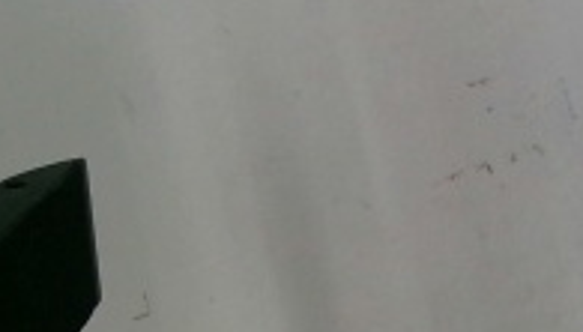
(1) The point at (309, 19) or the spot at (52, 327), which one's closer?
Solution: The spot at (52, 327)
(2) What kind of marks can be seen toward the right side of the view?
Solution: Small, faint dark scuffs
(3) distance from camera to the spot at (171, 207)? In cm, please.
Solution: 20.6 centimetres
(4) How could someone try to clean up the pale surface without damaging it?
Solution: Wipe gently with a soft cloth
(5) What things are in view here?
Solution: A pale surface and a dark angular piece at the left edge
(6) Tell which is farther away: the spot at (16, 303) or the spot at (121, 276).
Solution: The spot at (121, 276)
